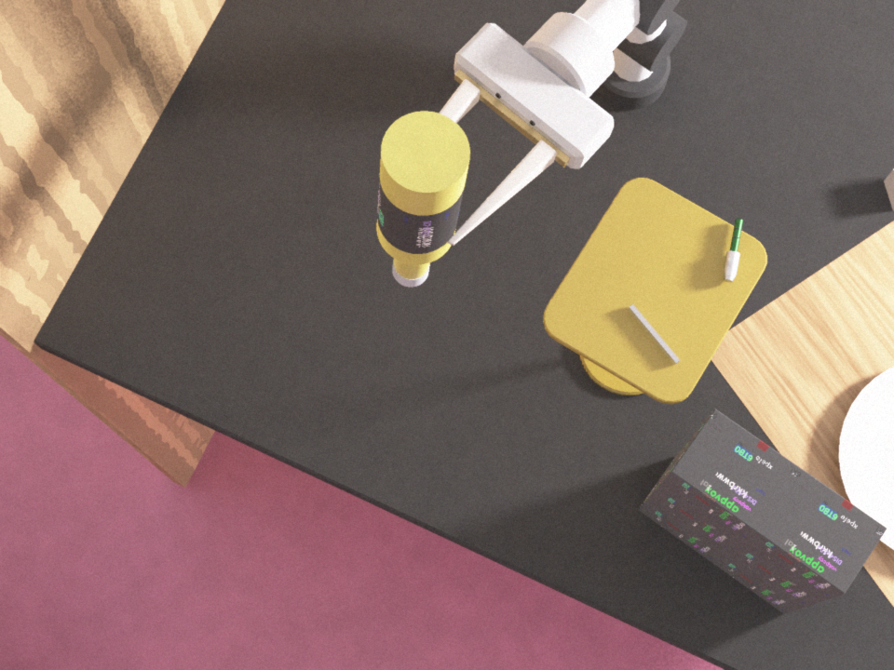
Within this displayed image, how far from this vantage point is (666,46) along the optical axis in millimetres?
1293

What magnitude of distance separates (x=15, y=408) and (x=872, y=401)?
134.2 centimetres

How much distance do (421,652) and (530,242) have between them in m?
0.889

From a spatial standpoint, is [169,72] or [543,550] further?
[169,72]

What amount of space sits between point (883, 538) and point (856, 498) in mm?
42

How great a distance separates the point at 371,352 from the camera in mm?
1336

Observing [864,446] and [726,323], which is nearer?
[726,323]

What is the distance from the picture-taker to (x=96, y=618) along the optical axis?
2.071 meters

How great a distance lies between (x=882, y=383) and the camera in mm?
1311

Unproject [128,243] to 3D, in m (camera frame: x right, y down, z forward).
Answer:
(-0.305, -0.088, 1.366)

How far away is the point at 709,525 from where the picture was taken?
1167 mm

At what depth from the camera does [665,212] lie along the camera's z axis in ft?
3.834

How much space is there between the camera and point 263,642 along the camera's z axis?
2.061 metres

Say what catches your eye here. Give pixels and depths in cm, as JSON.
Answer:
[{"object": "plug", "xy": [733, 253], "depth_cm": 114.7}, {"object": "box", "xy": [762, 517], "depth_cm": 108.8}]

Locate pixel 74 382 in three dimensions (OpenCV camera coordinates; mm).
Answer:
(-389, 50, 1490)

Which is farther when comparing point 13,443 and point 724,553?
point 13,443

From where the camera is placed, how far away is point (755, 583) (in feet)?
4.071

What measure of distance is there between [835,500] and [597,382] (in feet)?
0.955
